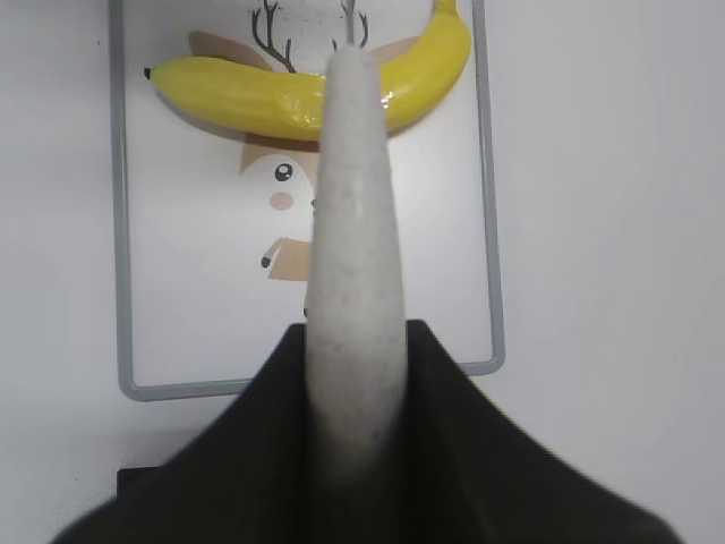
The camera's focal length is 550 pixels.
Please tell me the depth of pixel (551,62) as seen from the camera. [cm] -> 35.6 centimeters.
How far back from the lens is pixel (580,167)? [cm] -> 35.4 centimeters.
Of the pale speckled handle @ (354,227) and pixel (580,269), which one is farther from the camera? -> Pixel (580,269).
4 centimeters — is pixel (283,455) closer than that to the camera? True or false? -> False.
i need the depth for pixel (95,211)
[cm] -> 32.0 centimeters.
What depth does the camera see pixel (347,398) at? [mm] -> 93 millimeters.
